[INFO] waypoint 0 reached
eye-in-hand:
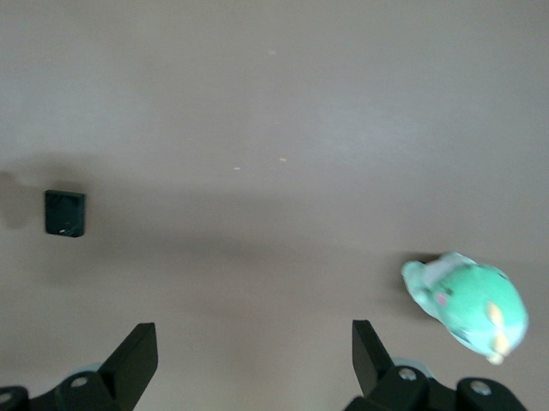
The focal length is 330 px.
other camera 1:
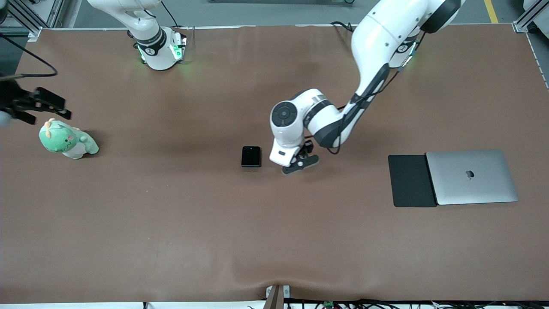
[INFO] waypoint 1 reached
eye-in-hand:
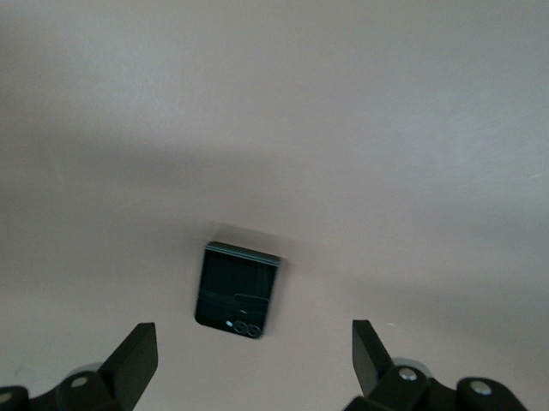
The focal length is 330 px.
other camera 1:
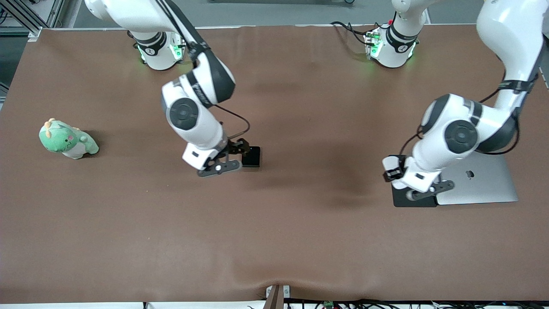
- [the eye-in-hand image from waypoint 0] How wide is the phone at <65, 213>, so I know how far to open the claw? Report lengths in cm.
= 7.6
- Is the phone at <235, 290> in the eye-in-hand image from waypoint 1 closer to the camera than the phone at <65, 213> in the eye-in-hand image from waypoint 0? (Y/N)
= Y
